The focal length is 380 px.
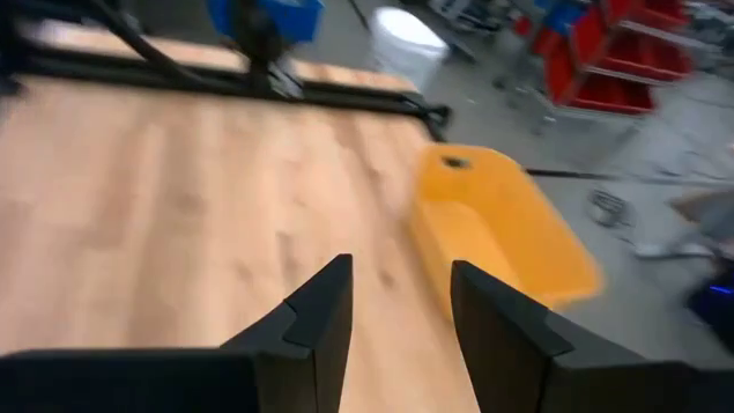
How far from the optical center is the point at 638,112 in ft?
10.329

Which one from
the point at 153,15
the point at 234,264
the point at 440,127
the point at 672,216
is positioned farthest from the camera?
the point at 672,216

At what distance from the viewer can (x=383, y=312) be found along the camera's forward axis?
0.483 metres

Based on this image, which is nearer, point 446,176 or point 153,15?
point 446,176

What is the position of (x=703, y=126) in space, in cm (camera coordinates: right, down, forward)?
(384.0, -91.0, 420.1)

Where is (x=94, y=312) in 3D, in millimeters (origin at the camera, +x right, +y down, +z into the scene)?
(-282, 110, 384)

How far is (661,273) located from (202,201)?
269.8 cm

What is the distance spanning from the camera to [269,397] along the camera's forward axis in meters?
0.038

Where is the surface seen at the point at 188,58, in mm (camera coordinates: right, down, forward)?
(-357, -296, 747)

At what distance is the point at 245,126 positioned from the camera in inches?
25.96

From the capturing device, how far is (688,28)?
8.673 ft

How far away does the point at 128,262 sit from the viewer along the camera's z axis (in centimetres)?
43.2

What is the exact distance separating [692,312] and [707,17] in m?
2.103

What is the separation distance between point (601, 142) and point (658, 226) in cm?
94.8

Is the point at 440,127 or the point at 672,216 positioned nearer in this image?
the point at 440,127

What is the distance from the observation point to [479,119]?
282.1 cm

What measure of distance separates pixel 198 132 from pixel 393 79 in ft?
1.723

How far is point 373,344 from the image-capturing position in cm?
44.9

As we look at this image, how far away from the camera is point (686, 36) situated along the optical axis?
106.27 inches

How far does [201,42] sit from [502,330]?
101.04 inches

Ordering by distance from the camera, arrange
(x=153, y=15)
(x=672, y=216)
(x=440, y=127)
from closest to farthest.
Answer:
1. (x=440, y=127)
2. (x=153, y=15)
3. (x=672, y=216)

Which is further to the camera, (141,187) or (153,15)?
(153,15)

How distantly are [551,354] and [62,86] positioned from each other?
0.774m
